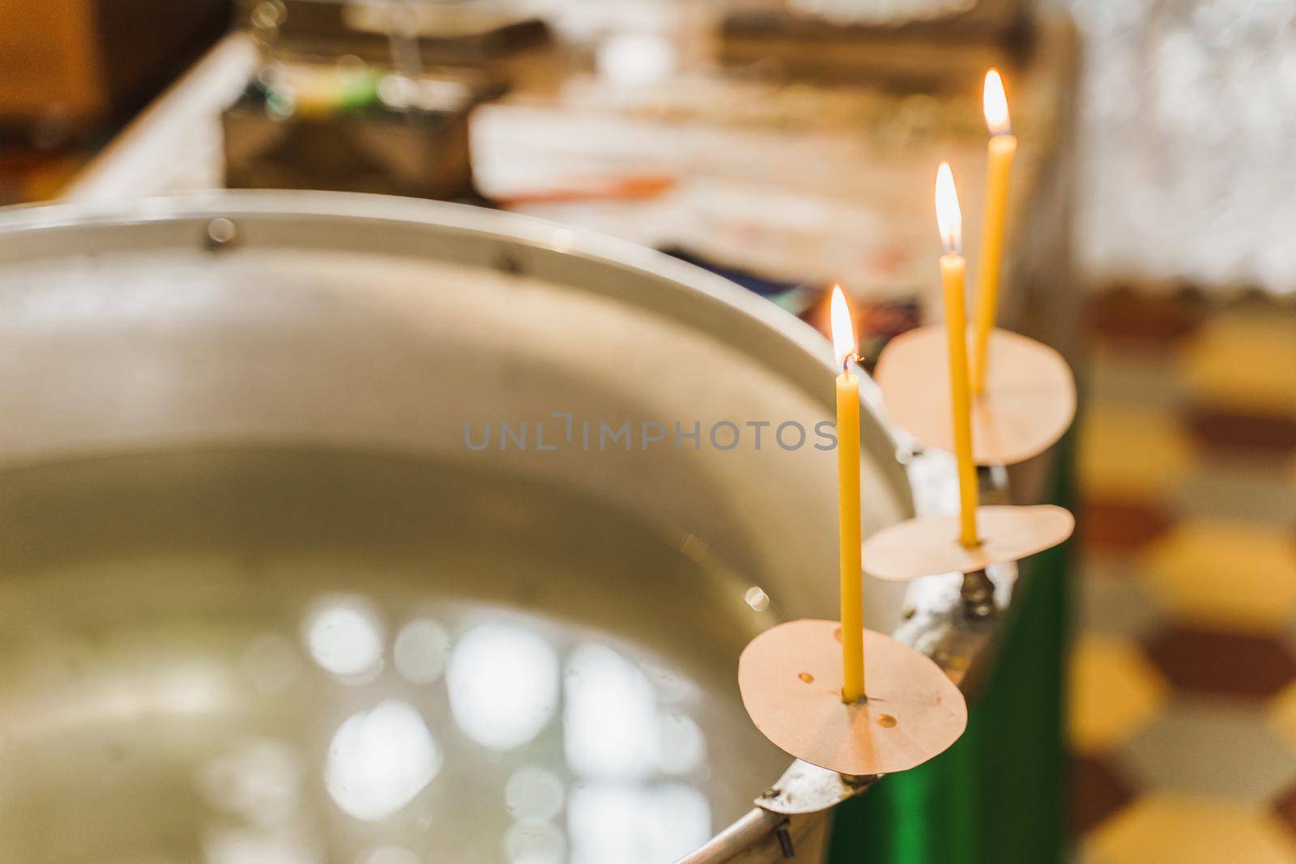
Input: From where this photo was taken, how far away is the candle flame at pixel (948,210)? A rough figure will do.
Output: 63 centimeters
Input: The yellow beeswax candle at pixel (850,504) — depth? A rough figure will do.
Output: 55 centimeters
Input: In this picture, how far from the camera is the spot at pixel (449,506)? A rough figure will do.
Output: 90 centimeters
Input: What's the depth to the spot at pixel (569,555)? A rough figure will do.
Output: 86 centimeters
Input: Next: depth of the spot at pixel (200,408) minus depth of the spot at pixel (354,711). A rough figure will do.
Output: 19 centimeters
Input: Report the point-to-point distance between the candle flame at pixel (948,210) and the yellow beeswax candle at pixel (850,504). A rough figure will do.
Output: 13 centimeters
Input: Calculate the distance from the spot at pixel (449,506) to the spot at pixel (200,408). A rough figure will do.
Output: 14 centimeters
